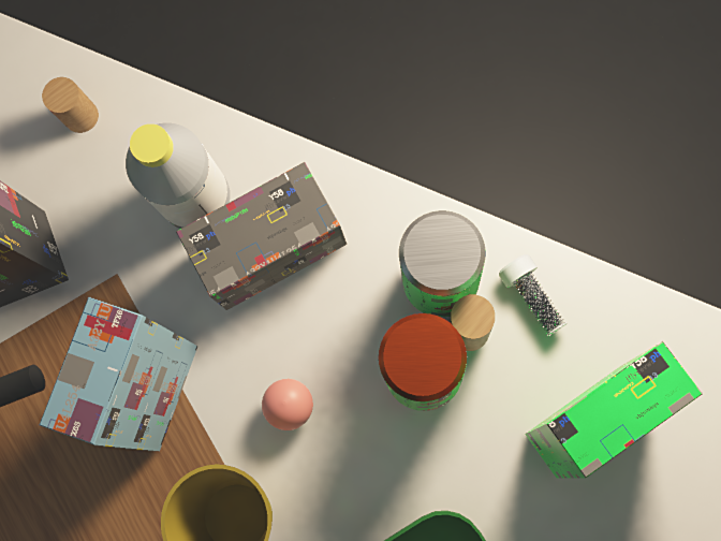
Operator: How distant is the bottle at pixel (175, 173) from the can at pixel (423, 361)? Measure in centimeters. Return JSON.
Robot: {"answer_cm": 23.8}
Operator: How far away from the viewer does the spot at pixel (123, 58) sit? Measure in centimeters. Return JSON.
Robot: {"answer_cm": 191.8}
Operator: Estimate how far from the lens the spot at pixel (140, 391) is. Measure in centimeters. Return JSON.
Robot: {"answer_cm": 82.0}
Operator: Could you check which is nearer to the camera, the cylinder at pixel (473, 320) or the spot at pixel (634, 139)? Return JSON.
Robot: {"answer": "cylinder at pixel (473, 320)"}
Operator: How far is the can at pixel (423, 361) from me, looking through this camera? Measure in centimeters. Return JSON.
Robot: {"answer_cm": 81.2}
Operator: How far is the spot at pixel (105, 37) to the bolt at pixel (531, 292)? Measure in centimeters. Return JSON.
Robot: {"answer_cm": 124.6}
